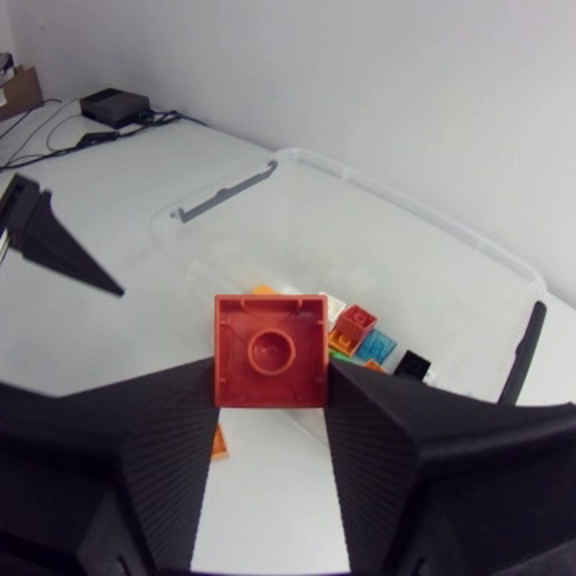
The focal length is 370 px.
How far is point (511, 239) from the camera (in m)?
0.490
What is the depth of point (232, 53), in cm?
65.7
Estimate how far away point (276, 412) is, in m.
0.346
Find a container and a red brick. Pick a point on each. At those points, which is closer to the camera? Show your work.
Container: at (421, 216), depth ≈ 29.7 cm
Red brick: at (269, 352), depth ≈ 10.1 cm
Depths: 10.1 < 29.7
Answer: red brick
